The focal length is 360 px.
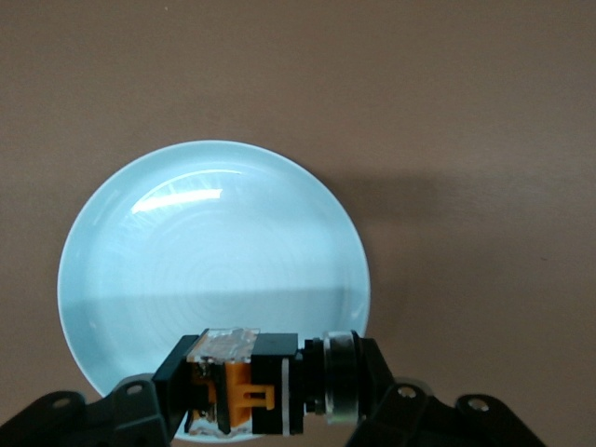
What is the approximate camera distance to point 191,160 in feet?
0.710

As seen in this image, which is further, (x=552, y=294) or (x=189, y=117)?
(x=552, y=294)

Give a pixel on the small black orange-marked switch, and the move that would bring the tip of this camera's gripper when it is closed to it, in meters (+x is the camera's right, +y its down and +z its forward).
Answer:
(245, 384), offset (-0.009, -0.007, -0.037)

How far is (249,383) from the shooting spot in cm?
12.9

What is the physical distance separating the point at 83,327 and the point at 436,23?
0.290m

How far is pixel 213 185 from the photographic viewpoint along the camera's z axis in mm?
223

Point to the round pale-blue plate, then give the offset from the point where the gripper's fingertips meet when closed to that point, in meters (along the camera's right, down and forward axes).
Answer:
(215, 271), offset (-0.044, -0.034, 0.065)

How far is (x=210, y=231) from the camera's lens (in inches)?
8.94

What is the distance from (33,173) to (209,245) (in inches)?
4.60

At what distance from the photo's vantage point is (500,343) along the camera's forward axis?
0.250 m

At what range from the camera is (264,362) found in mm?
128

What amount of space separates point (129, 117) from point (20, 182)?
79 millimetres

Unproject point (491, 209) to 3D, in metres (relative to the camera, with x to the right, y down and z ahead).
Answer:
(0.128, -0.012, 0.241)

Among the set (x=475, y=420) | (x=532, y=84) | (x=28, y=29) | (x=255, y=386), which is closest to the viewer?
(x=475, y=420)

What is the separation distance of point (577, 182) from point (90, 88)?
1.058 feet

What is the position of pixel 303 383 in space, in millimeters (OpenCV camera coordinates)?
(1, 56, 129)

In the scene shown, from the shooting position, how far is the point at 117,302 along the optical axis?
225 millimetres

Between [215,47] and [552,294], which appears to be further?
[552,294]

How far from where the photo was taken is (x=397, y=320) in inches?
9.62
